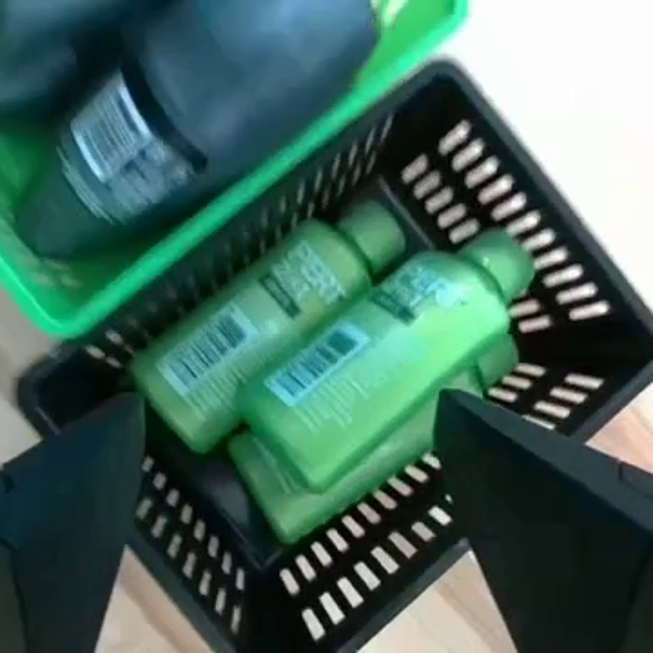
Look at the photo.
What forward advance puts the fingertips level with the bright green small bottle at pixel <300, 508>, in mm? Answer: 53 mm
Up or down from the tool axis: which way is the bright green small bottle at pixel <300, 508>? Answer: down
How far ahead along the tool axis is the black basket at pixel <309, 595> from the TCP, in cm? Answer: 4.5 cm
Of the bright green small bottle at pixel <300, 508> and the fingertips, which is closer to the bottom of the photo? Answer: the bright green small bottle at pixel <300, 508>
